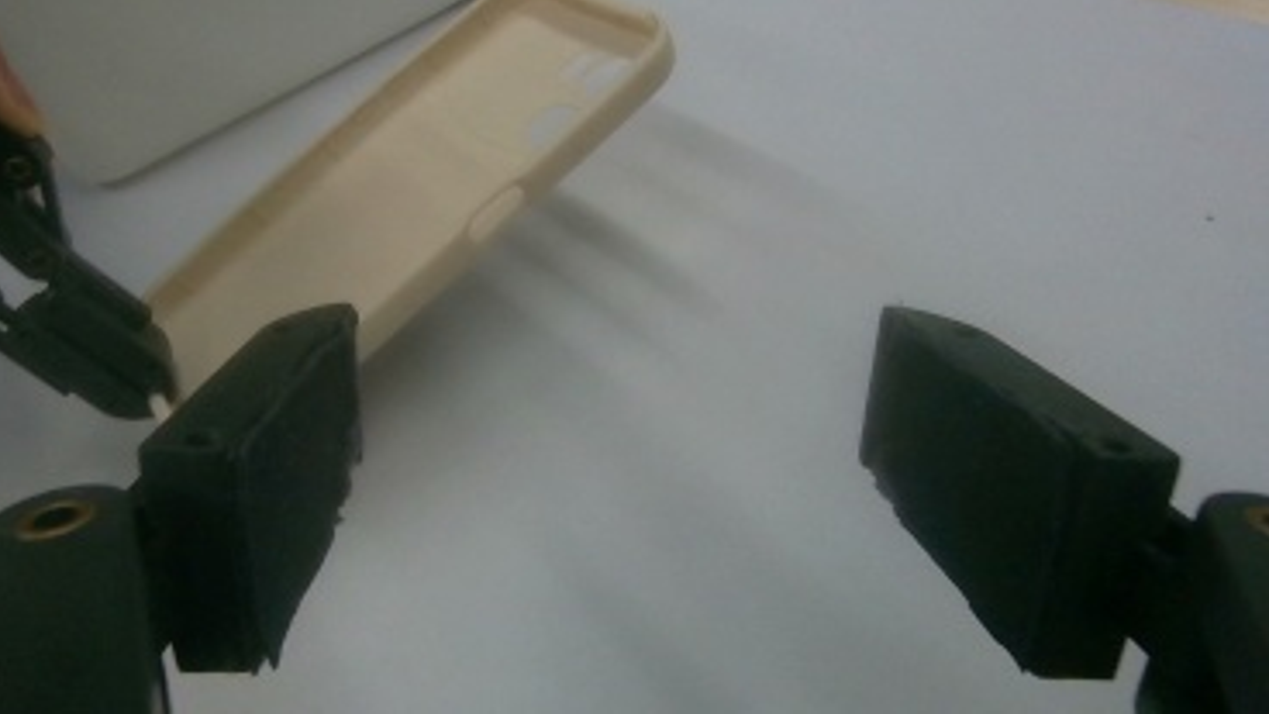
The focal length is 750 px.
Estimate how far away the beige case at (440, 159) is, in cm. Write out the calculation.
True size ≈ 16.6 cm
Edge pixels: (188, 387), (613, 4)
Size in pixels = √((613 - 188)² + (387 - 4)²) = 572 px
Distance = focal length × true size / size in pixels = 750 × 16.6 / 572 = 21.8 cm
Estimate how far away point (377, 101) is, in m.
0.24
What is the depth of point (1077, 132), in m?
0.26
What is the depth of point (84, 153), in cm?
30.8
